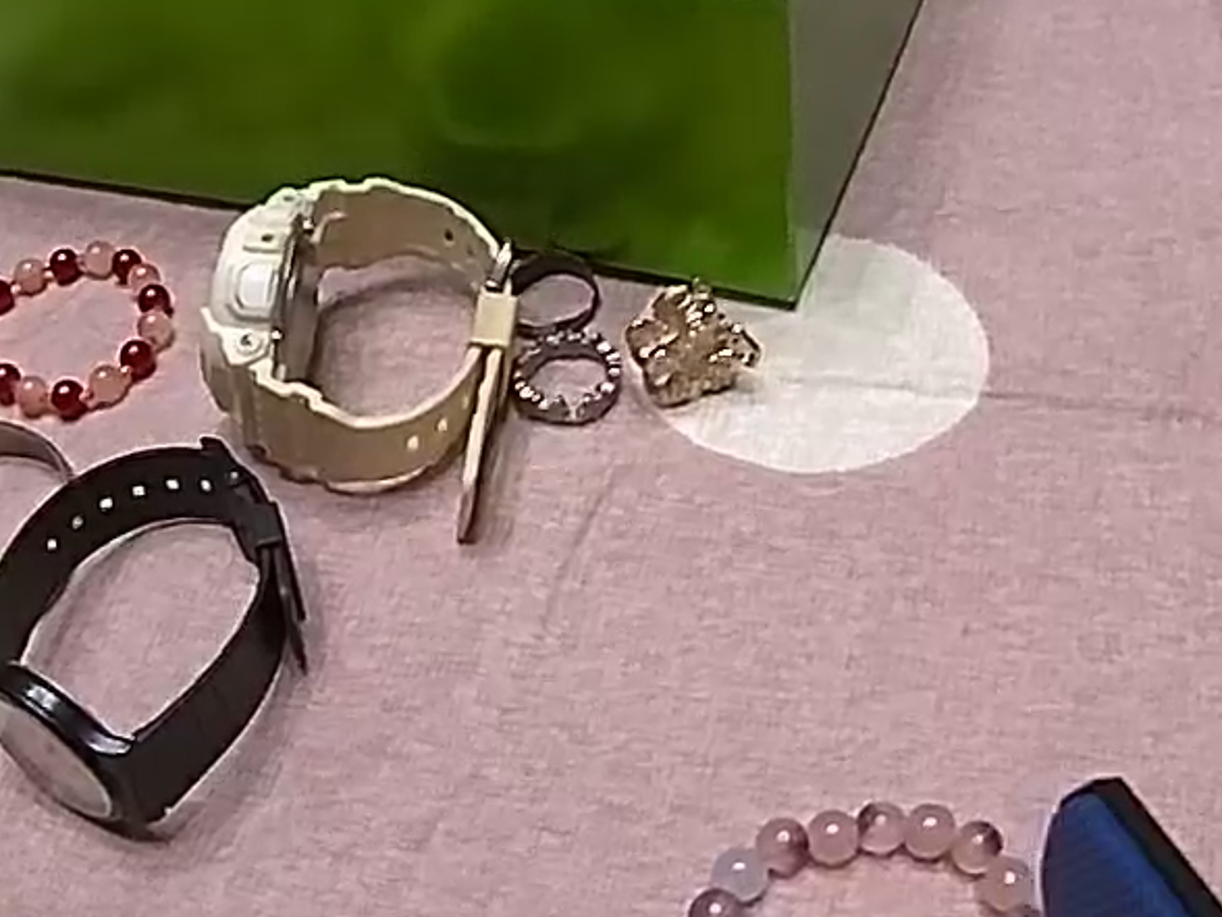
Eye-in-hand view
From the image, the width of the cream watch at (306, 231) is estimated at 2.3 inches.
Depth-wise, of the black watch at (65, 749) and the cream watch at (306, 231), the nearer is the black watch.
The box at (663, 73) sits 9.1 inches from the camera.
